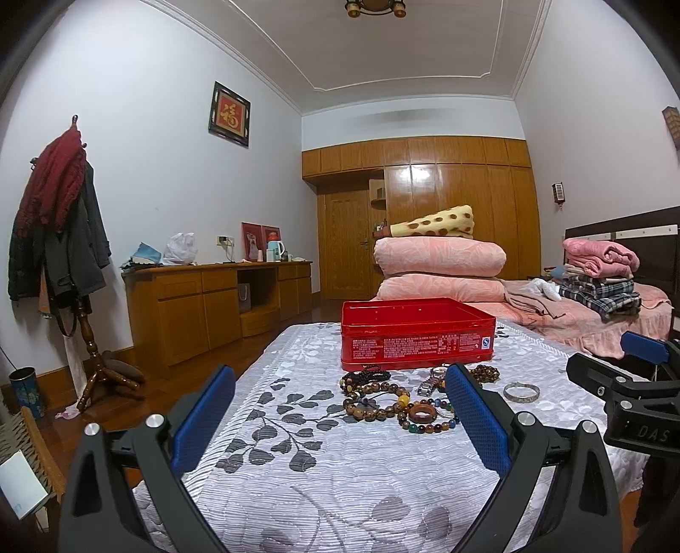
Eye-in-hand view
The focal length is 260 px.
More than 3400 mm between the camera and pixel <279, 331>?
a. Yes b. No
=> b
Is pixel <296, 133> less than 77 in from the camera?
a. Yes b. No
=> b
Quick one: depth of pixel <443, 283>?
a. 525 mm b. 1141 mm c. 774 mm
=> b
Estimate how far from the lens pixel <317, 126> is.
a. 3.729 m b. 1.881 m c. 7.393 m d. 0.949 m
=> a
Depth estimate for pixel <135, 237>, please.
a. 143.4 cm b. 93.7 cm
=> a
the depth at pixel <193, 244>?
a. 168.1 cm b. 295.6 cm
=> a
